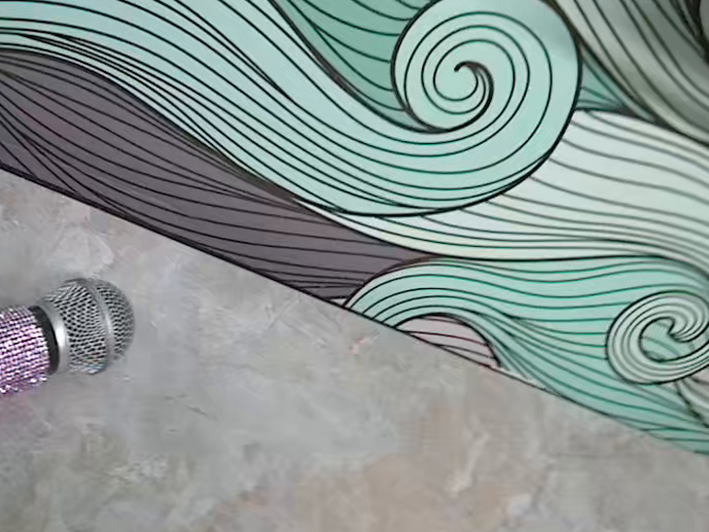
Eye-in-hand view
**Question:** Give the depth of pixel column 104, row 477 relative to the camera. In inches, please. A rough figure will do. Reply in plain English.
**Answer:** I'd say 14 in.

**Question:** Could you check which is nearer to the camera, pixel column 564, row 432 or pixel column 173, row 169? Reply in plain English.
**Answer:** Pixel column 173, row 169 is closer.

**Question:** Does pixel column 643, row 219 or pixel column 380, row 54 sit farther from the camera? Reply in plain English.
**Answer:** Pixel column 643, row 219 lies farther out.

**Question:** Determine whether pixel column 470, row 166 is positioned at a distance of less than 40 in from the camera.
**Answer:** Yes

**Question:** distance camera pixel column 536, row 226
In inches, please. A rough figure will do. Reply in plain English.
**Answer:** Depth: 22 in.

